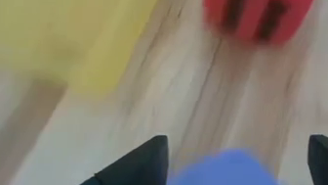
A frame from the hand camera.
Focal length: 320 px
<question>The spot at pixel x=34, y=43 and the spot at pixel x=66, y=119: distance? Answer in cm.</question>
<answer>7.3</answer>
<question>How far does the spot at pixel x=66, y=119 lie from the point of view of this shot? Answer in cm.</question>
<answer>25.1</answer>
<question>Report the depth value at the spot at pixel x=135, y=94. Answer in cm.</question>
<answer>25.7</answer>
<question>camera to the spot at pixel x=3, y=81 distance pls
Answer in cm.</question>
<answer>26.6</answer>
